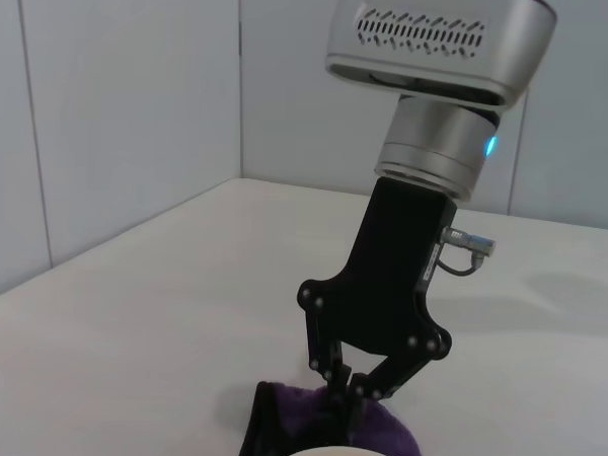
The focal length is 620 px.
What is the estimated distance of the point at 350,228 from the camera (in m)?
0.771

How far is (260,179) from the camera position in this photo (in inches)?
37.69

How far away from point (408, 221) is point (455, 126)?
0.176 ft

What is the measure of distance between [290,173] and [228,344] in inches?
18.65

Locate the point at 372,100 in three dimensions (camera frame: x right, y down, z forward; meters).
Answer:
(0.095, -0.177, 0.863)

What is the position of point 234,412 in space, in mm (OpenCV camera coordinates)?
(-47, 126, 418)

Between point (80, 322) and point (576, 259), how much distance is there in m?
0.530

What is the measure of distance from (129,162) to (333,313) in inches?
17.40

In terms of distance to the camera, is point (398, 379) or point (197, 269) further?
point (197, 269)

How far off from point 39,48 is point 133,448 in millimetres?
377

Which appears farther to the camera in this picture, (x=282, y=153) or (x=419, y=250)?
(x=282, y=153)

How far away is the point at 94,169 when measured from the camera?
0.658 meters

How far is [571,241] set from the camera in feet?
2.503

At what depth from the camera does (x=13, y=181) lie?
0.561m

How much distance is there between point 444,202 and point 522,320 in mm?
288

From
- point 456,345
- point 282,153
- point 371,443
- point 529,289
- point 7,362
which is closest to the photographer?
point 371,443

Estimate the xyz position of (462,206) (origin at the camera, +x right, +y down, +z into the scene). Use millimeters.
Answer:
(220, -30, 865)

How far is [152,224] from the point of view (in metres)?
0.752

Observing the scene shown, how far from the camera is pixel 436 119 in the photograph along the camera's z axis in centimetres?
31.5

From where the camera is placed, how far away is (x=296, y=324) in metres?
0.535

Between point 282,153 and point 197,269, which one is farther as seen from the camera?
point 282,153

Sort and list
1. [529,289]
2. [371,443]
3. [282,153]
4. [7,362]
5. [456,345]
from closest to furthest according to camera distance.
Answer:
[371,443], [7,362], [456,345], [529,289], [282,153]

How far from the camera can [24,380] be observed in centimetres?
44.1
